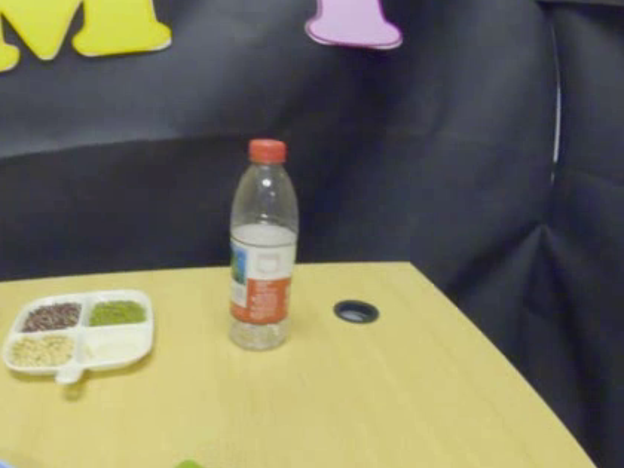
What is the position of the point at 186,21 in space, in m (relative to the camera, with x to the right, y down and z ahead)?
(-0.167, -0.411, 0.692)

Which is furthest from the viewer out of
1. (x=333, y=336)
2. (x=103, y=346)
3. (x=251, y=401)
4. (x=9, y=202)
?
(x=9, y=202)

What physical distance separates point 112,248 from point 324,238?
37.2cm

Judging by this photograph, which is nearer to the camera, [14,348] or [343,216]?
[14,348]

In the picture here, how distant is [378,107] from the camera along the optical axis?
0.821m

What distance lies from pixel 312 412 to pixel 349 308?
22.3 centimetres

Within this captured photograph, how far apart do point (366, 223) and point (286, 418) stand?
557 millimetres

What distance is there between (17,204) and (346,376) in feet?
1.962

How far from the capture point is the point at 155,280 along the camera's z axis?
0.639 metres

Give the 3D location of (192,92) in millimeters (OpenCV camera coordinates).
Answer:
(-173, -269, 730)

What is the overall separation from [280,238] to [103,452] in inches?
10.53

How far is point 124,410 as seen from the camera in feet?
1.195

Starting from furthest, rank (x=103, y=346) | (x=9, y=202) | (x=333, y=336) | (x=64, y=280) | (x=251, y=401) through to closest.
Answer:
(x=9, y=202) > (x=64, y=280) > (x=333, y=336) > (x=103, y=346) > (x=251, y=401)

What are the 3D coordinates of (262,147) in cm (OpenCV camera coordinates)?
(-4.1, -9.1, 43.0)

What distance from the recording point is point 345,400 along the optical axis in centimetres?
41.4

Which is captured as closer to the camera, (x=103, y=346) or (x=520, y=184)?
(x=103, y=346)

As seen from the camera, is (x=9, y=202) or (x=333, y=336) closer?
(x=333, y=336)

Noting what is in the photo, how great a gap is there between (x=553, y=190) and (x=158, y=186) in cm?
74.9

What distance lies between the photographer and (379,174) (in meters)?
0.862

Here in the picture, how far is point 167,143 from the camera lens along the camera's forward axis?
0.738m

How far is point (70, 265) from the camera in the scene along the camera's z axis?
2.399ft

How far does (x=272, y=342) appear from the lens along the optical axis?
486 millimetres

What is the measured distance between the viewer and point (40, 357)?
1.334 ft
